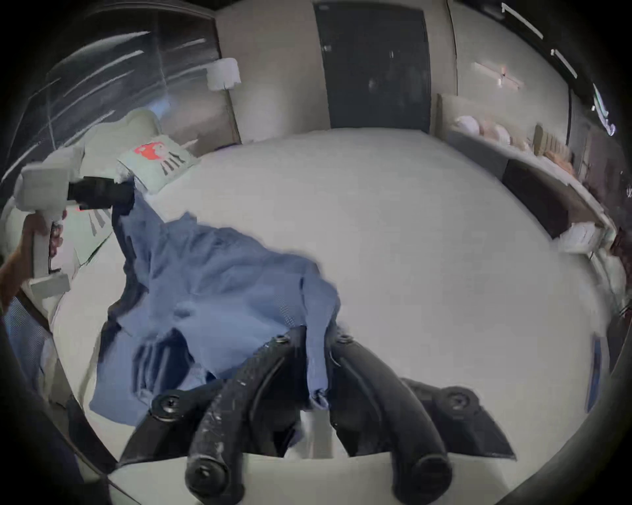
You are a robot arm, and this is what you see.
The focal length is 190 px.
Along the viewing direction, how far away is the spot at pixel (258, 252)?
Around 228 millimeters
how far away is the spot at pixel (453, 223) from the camera in this shot
Around 265 millimeters
Work out how far the spot at pixel (312, 112) is from the camera's viewpoint.
Around 2074 millimeters
